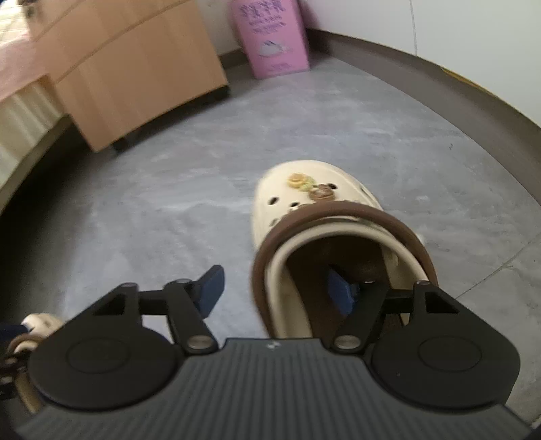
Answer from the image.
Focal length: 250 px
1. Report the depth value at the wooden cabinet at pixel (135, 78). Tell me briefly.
45 centimeters.
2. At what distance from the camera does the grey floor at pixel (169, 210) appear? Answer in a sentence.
The depth is 33 centimeters.
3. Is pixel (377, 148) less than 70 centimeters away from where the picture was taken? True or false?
True
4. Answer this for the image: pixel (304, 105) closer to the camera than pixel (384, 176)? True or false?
False
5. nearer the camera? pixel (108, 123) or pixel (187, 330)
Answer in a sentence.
Pixel (187, 330) is closest.
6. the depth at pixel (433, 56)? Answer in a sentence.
That's 25 centimeters.
